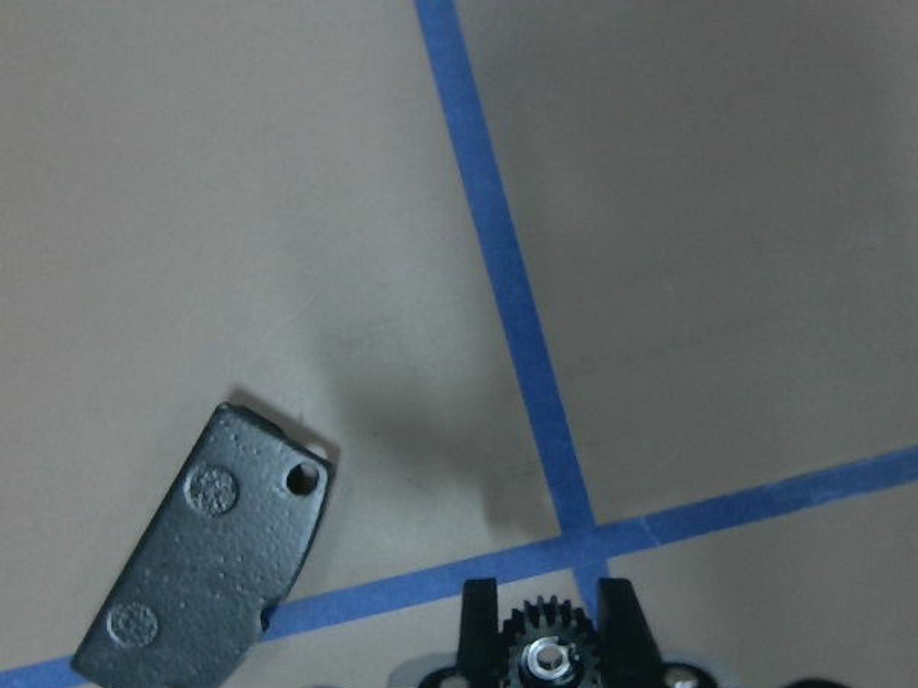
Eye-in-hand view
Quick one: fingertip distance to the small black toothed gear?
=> 10 millimeters.
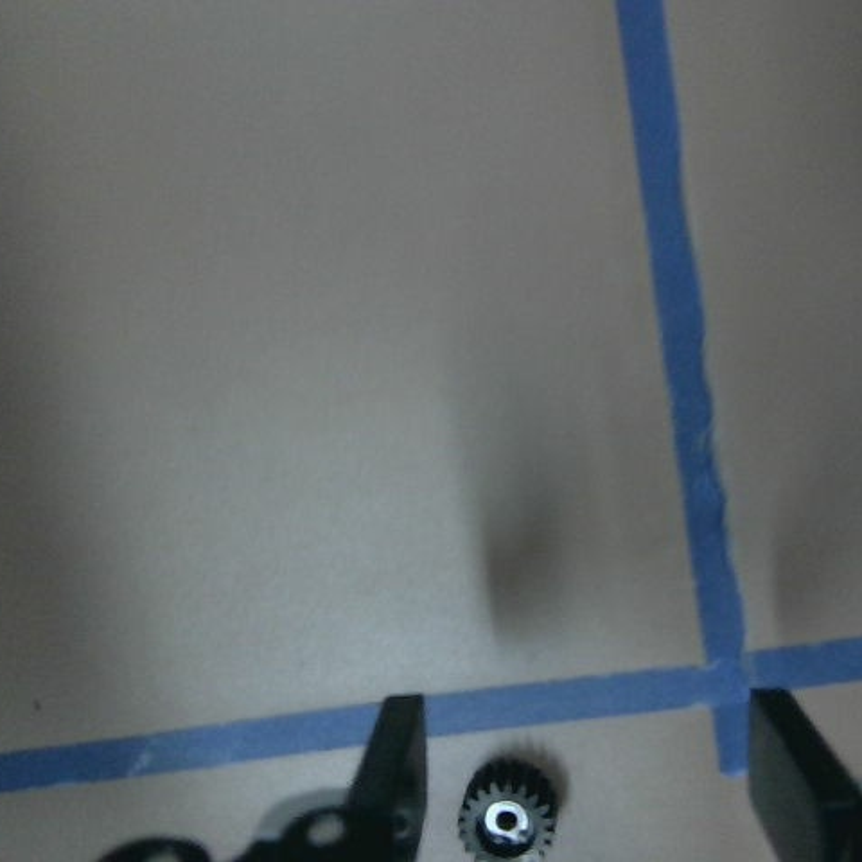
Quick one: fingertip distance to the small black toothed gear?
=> 46 millimeters.
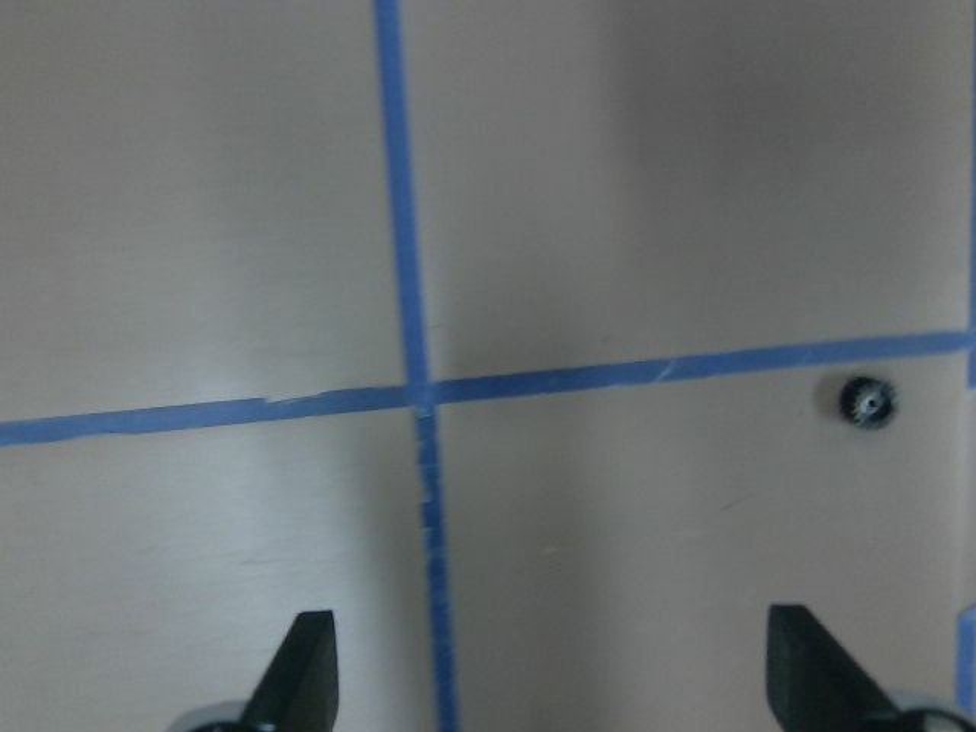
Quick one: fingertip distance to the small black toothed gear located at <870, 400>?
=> 208 millimeters.
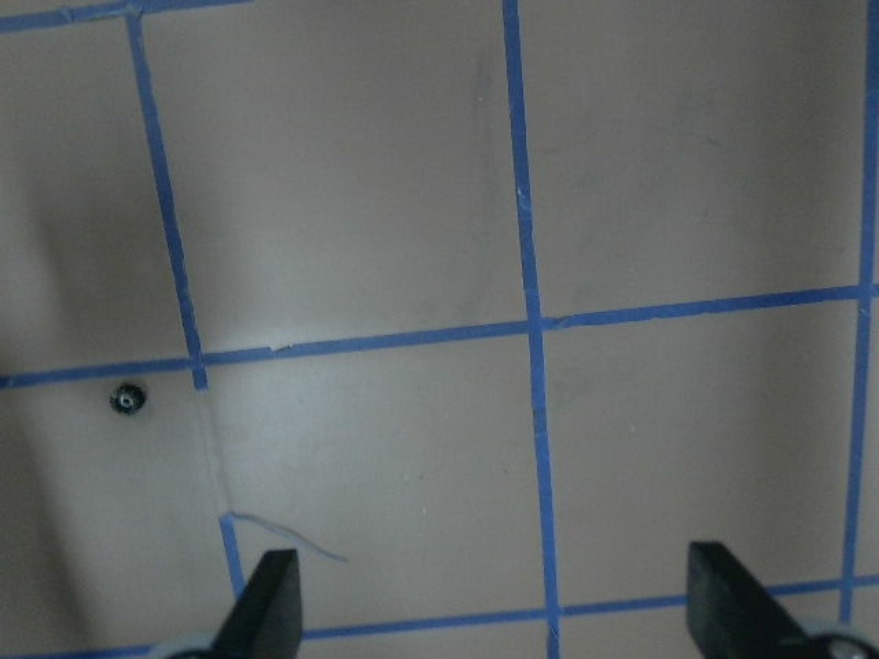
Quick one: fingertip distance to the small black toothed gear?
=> 386 millimeters.
